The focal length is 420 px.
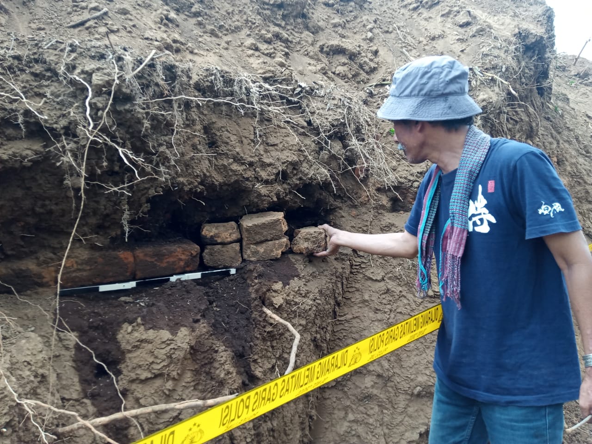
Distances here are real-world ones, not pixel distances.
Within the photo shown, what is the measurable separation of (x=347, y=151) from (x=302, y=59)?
1.26 m

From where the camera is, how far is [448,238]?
179cm

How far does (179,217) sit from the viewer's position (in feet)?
9.77

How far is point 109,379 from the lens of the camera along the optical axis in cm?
237

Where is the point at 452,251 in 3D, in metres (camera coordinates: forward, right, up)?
(1.75, 0.66, -0.13)

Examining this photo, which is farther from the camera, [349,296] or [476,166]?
[349,296]

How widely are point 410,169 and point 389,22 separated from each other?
256cm

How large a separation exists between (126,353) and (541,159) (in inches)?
91.5

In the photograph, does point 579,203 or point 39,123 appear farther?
point 579,203

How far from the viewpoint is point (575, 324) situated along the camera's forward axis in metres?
4.21

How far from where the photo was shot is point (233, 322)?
2783 millimetres

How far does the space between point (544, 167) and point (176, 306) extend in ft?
7.11

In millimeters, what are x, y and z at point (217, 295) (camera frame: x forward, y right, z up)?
(2873, -541, -509)

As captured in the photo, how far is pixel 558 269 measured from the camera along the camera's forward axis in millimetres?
1628

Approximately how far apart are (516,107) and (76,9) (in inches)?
171

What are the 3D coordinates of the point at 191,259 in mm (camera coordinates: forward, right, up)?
(2916, -734, -261)

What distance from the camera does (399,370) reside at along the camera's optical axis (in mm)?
3217

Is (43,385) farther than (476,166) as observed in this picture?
Yes

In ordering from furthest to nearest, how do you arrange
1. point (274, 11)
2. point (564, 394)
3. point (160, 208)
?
point (274, 11), point (160, 208), point (564, 394)

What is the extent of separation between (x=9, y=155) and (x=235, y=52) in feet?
6.97

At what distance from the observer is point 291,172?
10.5 ft

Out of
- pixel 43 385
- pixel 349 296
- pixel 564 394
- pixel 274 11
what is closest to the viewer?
pixel 564 394

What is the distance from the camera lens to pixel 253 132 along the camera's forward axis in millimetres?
3070
